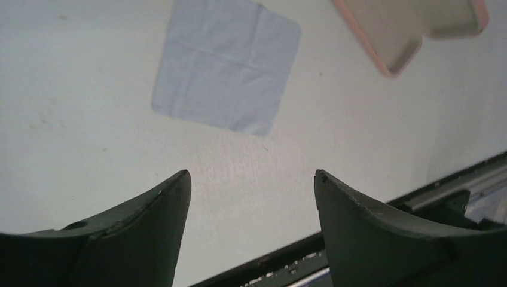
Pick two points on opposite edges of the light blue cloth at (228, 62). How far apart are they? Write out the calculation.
True span ≈ 13.8 cm
Opposite edges: (164, 47), (287, 76)
Span in pixels = √((287 − 164)² + (76 − 47)²) = 126 px
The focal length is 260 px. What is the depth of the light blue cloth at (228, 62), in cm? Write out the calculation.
Depth = focal length × true span ÷ span in pixels = 260 × 13.8 ÷ 126 = 28.5 cm
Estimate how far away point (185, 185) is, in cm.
13.6
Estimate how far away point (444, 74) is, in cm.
41.0
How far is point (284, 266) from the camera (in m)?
0.411
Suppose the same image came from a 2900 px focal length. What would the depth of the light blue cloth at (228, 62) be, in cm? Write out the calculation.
Depth = focal length × true span ÷ span in pixels = 2900 × 13.8 ÷ 126 = 317.6 cm
